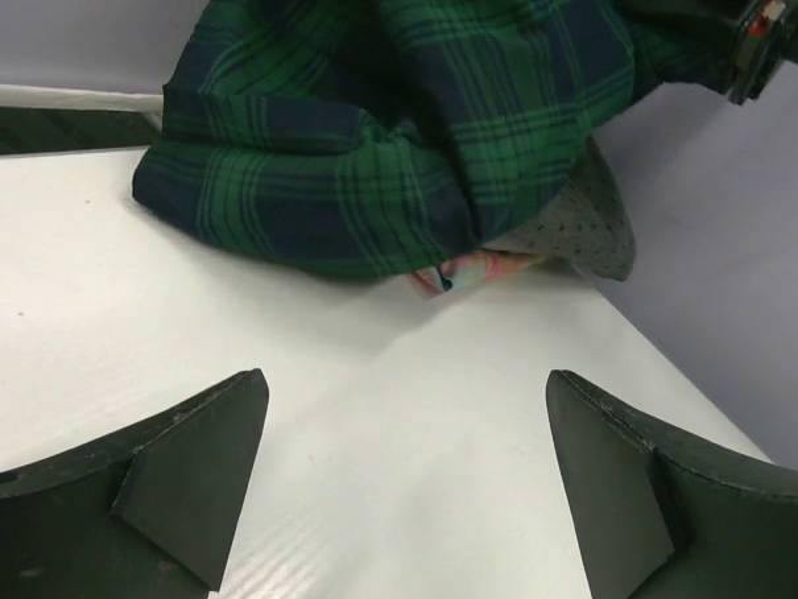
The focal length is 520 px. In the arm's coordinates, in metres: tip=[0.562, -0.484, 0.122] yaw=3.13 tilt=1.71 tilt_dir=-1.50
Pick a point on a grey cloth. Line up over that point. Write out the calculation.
Grey cloth: pixel (582, 227)
Spot straight below the gripper: (296, 521)
Offset right in the picture ≈ 0.140 m
Offset up in the picture ≈ 0.214 m
Picture right, in the arm's axes = (cos(yaw), sin(yaw)) = (cos(3.13), sin(3.13)) = (-1.000, 0.012)
Picture up, in the arm's axes = (-sin(yaw), cos(yaw)) = (-0.012, -1.000)
Move = offset right * picture right + offset up * picture up = 0.140 * (-1.000, 0.012) + 0.214 * (-0.012, -1.000) = (-0.143, -0.212) m
New position = tip + move = (0.562, -0.484) + (-0.143, -0.212) = (0.419, -0.696) m
Distance to move = sqrt((-0.143)^2 + (-0.212)^2) = 0.256 m
Already lined up (within 0.02 m)? 0.256 >= 0.02, so no
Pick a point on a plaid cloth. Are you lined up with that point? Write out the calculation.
Plaid cloth: pixel (347, 137)
Spot straight below the gripper: (296, 521)
Offset right in the picture ≈ -0.034 m, after correcting for the viewing angle (in raw pixels, the point is right of the landing spot)
Offset up in the picture ≈ 0.144 m
Picture right, in the arm's axes = (cos(yaw), sin(yaw)) = (cos(3.13), sin(3.13)) = (-1.000, 0.012)
Picture up, in the arm's axes = (-sin(yaw), cos(yaw)) = (-0.012, -1.000)
Move = offset right * picture right + offset up * picture up = -0.034 * (-1.000, 0.012) + 0.144 * (-0.012, -1.000) = (0.032, -0.144) m
New position = tip + move = (0.562, -0.484) + (0.032, -0.144) = (0.594, -0.628) m
Distance to move = sqrt(0.032^2 + (-0.144)^2) = 0.148 m
Lined up (within 0.02 m)? 0.148 >= 0.02, so no
